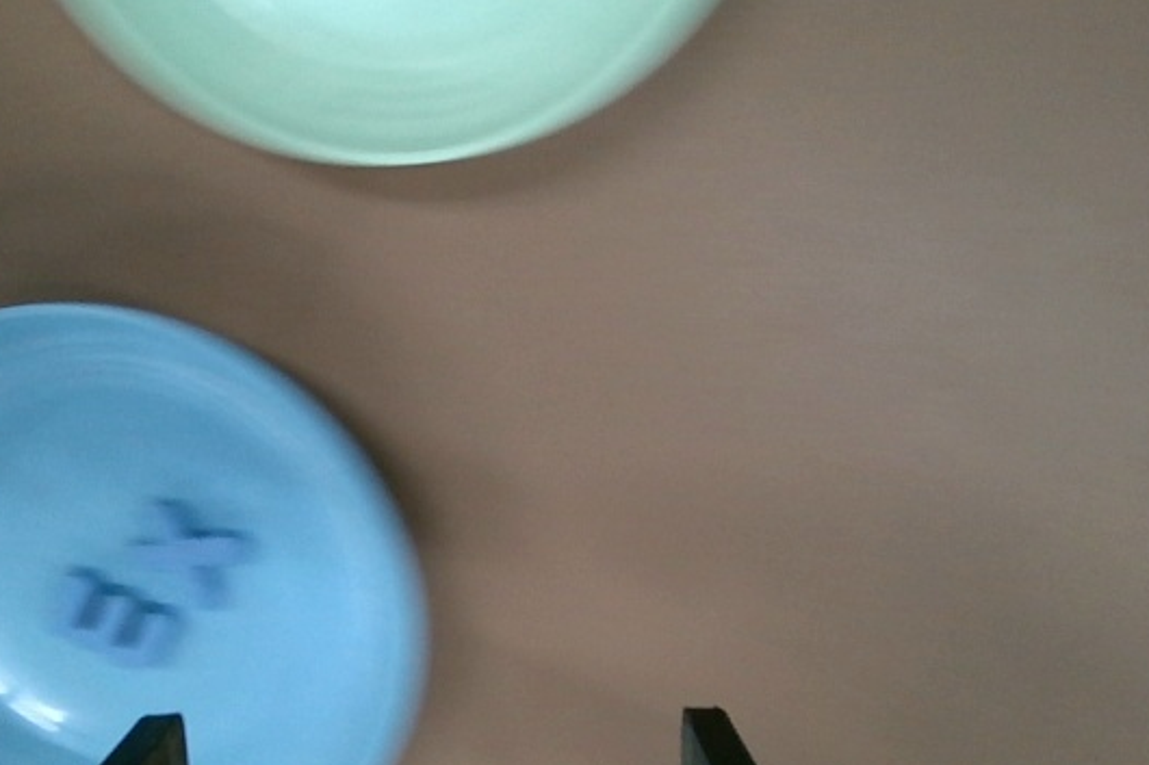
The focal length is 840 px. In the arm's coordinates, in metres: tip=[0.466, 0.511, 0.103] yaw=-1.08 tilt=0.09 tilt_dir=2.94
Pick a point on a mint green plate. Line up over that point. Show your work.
Mint green plate: at (350, 29)
Spot straight below the gripper: (473, 545)
Error right in the picture: about -0.031 m
Error up in the picture: about 0.152 m
Picture right, in the arm's axes = (cos(yaw), sin(yaw)) = (cos(-1.08), sin(-1.08)) = (0.471, -0.882)
Picture up, in the arm's axes = (-sin(yaw), cos(yaw)) = (0.882, 0.471)
Move = error right * picture right + error up * picture up = -0.031 * (0.471, -0.882) + 0.152 * (0.882, 0.471) = (0.119, 0.099) m
Goal = tip + move = (0.466, 0.511) + (0.119, 0.099) = (0.585, 0.610) m
Length of the move = sqrt(0.119^2 + 0.099^2) = 0.155 m
Already lined up (within 0.02 m)? 0.155 >= 0.02, so no
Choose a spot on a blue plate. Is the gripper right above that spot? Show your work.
Blue plate: at (81, 521)
Spot straight below the gripper: (473, 545)
Error right in the picture: about -0.127 m
Error up in the picture: about 0.008 m
Picture right, in the arm's axes = (cos(yaw), sin(yaw)) = (cos(-1.08), sin(-1.08)) = (0.471, -0.882)
Picture up, in the arm's axes = (-sin(yaw), cos(yaw)) = (0.882, 0.471)
Move = error right * picture right + error up * picture up = -0.127 * (0.471, -0.882) + 0.008 * (0.882, 0.471) = (-0.053, 0.116) m
Goal = tip + move = (0.466, 0.511) + (-0.053, 0.116) = (0.413, 0.627) m
Length of the move = sqrt((-0.053)^2 + 0.116^2) = 0.128 m
Lined up (within 0.02 m)? 0.128 >= 0.02, so no
